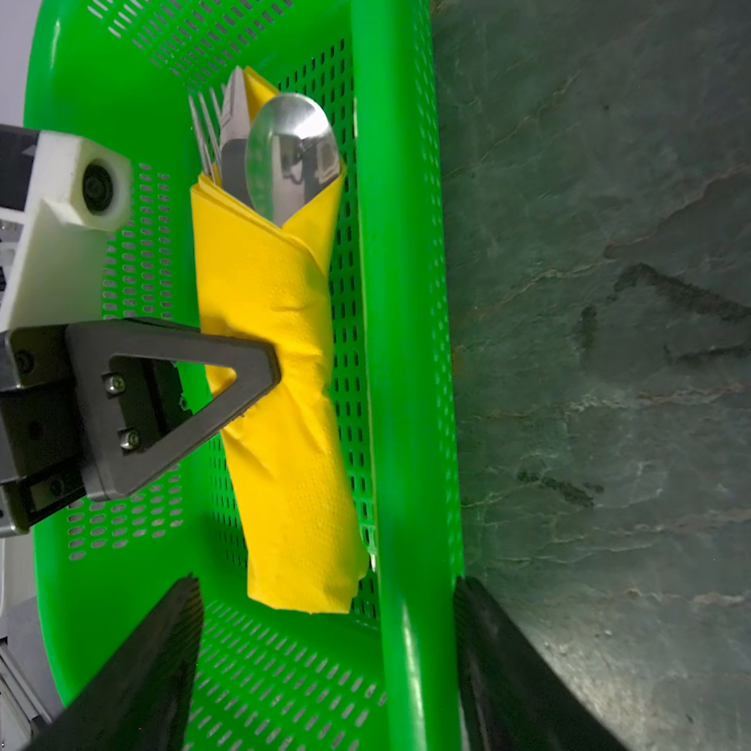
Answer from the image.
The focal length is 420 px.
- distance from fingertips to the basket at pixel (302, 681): 14 cm
